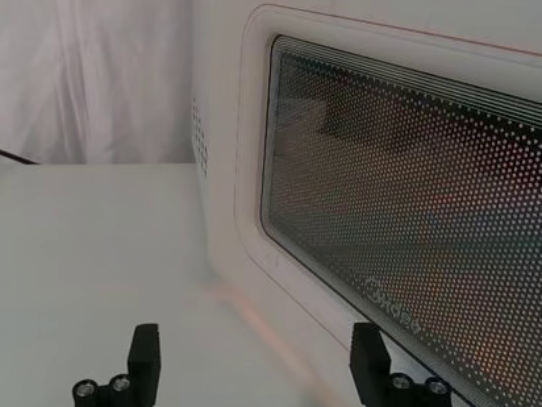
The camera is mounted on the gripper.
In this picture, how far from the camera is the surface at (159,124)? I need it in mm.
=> Its depth is about 672 mm.
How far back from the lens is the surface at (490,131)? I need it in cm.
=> Around 18.1 cm.
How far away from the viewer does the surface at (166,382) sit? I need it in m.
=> Around 0.312 m.
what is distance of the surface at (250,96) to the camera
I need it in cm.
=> It's about 30.2 cm away.
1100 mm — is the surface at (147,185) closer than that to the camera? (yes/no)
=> Yes
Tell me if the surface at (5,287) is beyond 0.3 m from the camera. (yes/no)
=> Yes
